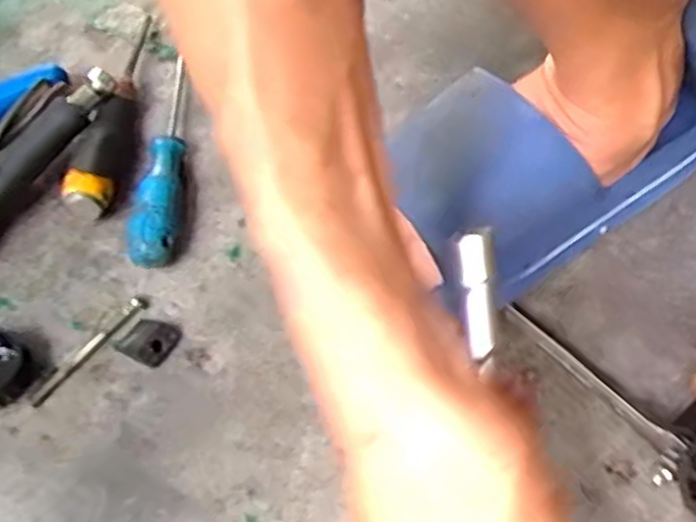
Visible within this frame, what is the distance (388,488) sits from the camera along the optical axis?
0.220m

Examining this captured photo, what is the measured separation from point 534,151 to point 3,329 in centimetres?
30.9

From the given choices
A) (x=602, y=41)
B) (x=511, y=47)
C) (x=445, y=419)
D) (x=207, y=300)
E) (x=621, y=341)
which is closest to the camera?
(x=445, y=419)

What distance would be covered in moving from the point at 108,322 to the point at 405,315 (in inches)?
10.67

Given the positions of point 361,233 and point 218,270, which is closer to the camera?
point 361,233

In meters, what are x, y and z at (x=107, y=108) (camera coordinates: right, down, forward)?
(-0.159, -0.103, 0.514)

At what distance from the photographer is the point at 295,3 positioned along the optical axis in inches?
9.17

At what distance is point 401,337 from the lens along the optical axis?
216mm

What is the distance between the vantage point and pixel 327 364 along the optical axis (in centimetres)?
22.7

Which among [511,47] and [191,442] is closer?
[191,442]

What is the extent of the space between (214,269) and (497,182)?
18.2 centimetres

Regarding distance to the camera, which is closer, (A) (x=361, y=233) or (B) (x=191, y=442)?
(A) (x=361, y=233)

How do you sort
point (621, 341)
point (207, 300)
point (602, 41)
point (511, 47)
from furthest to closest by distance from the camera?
point (511, 47)
point (207, 300)
point (621, 341)
point (602, 41)

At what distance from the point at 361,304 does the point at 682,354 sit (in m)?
0.242

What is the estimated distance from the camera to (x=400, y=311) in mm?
218

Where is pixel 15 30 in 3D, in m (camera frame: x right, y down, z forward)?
(-0.262, -0.185, 0.618)

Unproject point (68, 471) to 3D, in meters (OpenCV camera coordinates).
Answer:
(-0.139, 0.106, 0.399)

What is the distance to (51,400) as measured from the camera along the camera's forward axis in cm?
42.1

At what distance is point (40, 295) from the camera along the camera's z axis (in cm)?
46.2

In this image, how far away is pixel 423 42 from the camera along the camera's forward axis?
1.775 ft

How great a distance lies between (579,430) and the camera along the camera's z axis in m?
0.367

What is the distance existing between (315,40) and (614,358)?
24.6 centimetres

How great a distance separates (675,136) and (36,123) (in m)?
0.407
